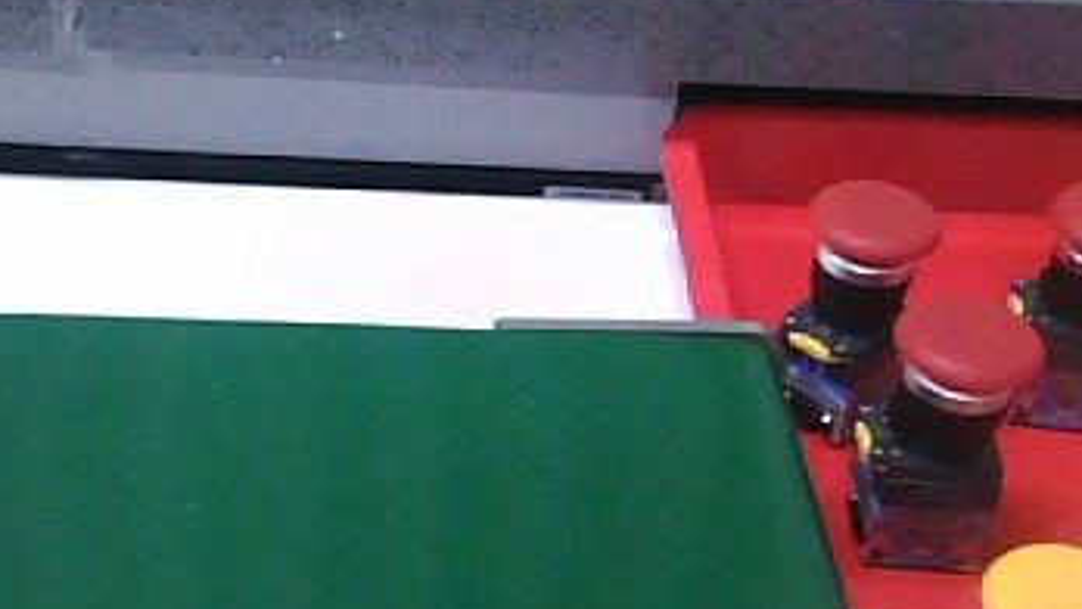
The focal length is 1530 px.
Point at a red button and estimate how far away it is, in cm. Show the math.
Pixel: (881, 225)
Edge pixels: (816, 225), (940, 225)
Apparent size = 940 - 816 = 124 px
Real size ≈ 3.6 cm
Distance = focal length * real size / apparent size = 1530 * 3.6 / 124 = 44.4 cm
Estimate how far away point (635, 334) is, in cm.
41.3
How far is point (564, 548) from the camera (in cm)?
35.3
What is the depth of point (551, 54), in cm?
54.6
